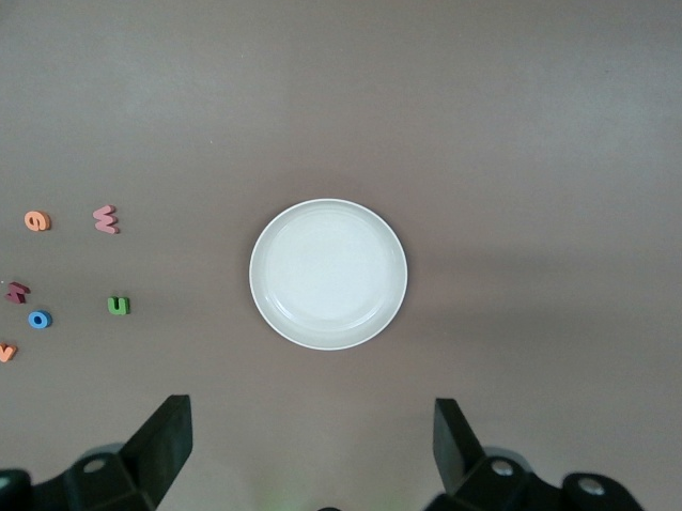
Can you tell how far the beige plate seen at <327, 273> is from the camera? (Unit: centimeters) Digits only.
53.8

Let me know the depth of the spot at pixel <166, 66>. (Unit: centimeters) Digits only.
48.6

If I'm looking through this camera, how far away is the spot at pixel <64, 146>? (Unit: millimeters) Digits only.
508

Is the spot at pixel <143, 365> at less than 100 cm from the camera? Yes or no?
Yes.

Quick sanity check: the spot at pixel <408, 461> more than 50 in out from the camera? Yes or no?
No.

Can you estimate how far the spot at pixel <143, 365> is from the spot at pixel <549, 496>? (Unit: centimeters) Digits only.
58.8

